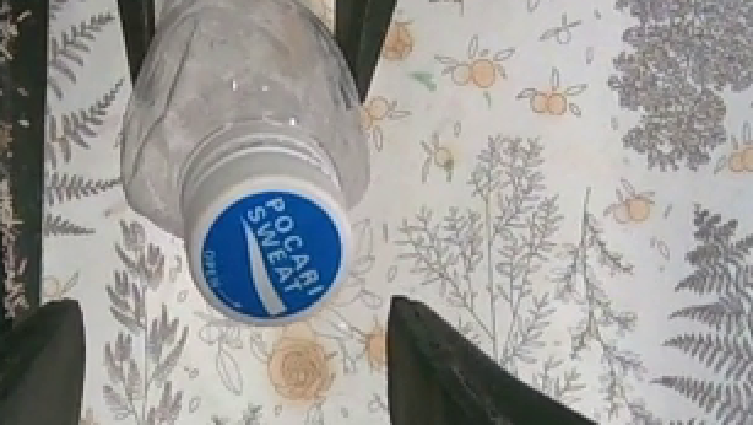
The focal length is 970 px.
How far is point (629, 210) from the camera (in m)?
0.44
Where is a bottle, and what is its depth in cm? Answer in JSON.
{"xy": [246, 148], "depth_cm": 18.0}
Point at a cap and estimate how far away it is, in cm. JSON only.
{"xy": [268, 222], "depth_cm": 16.6}
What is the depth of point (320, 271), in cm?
17.0
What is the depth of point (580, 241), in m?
0.44
